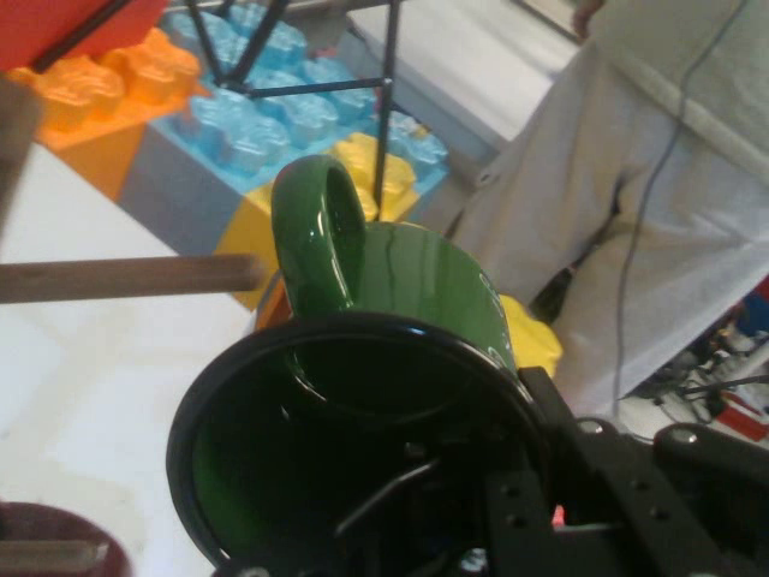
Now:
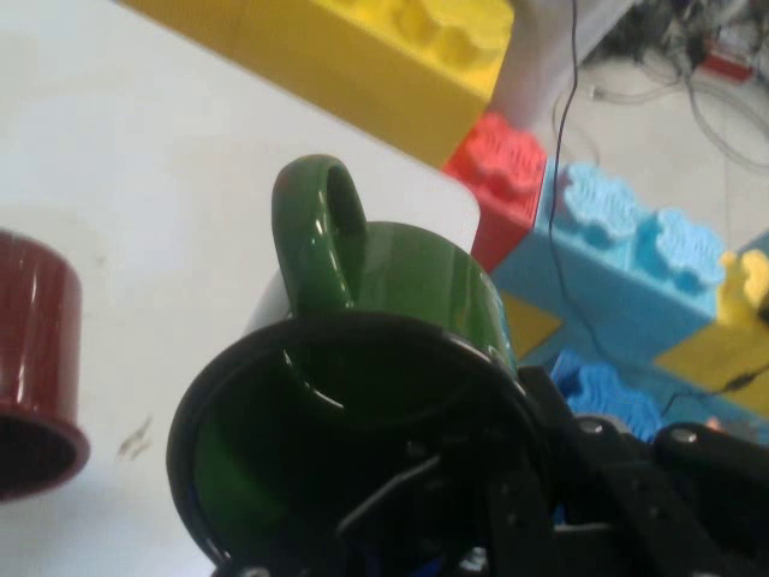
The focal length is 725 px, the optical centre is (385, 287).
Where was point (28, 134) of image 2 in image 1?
[109, 400]
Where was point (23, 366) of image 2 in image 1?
out of view
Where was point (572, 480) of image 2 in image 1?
on the gripper
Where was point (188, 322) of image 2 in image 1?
out of view
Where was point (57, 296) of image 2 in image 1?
out of view
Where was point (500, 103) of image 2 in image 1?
hidden
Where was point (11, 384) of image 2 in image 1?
out of view
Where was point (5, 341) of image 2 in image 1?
out of view
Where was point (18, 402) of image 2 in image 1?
out of view
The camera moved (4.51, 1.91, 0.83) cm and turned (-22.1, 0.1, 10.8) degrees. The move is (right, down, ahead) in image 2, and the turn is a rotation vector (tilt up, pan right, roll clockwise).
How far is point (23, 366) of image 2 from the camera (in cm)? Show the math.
Same point in image 1: out of view, so can't triangulate
Depth ≈ 26.5 cm
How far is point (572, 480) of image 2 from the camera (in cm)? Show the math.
Same point in image 1: it moves with the camera, so can't triangulate
Depth ≈ 13.5 cm
